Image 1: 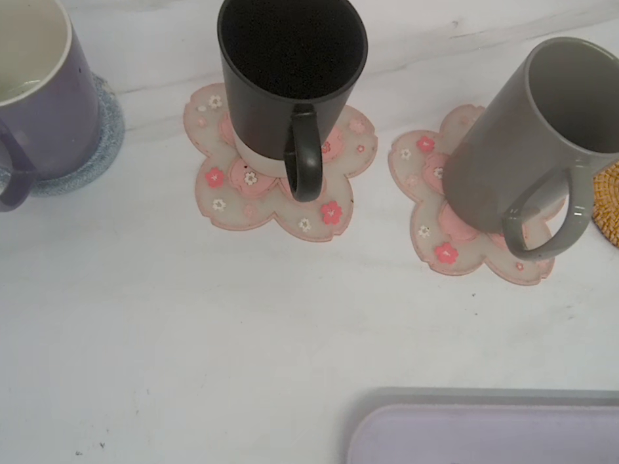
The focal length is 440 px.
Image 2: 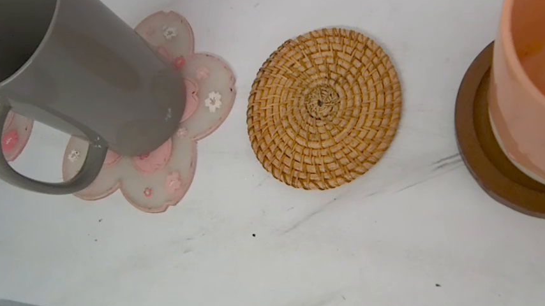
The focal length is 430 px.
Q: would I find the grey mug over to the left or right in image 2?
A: left
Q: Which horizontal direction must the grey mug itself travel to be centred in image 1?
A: left
